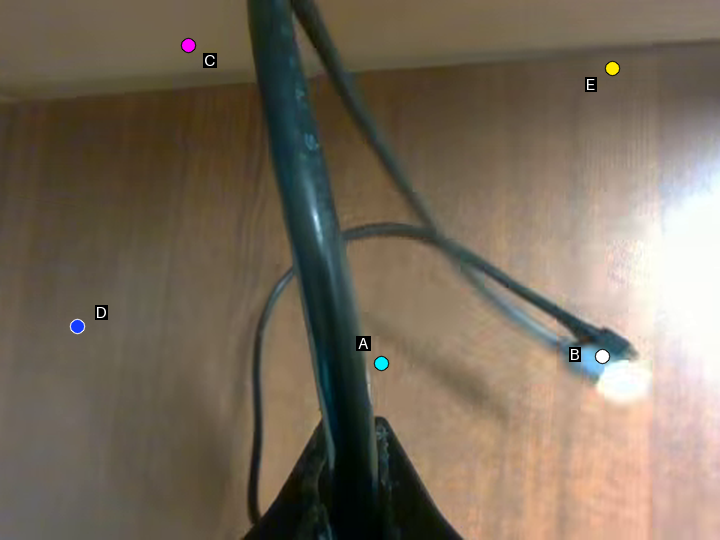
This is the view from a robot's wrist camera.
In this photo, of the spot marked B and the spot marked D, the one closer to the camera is the spot marked B.
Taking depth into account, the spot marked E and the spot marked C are 12.6 inches apart.
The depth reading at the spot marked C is 15.2 inches.
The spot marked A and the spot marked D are 12.0 inches apart.
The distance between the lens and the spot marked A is 14.3 inches.
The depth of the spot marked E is 13.2 inches.
